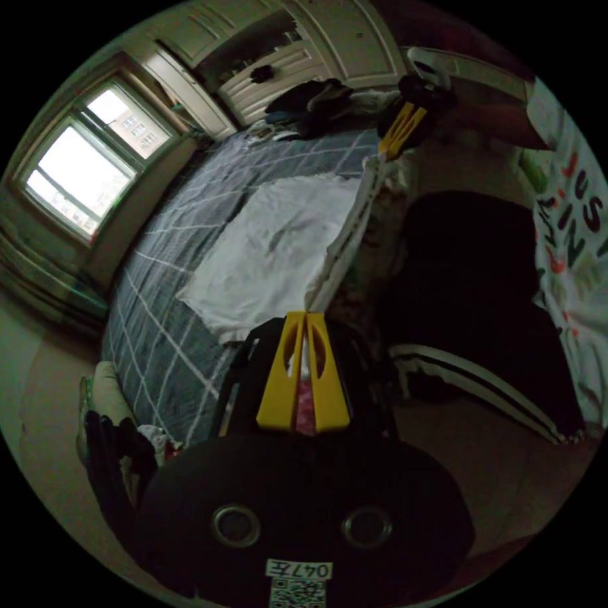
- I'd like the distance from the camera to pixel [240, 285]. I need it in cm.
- 35.8 cm
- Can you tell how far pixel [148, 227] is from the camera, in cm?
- 124.9 cm
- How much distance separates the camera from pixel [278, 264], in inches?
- 13.3 in
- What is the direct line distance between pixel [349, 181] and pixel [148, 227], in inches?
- 70.4 in
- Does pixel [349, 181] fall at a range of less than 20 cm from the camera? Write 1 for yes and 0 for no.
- 0
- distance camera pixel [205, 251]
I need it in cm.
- 49.8 cm
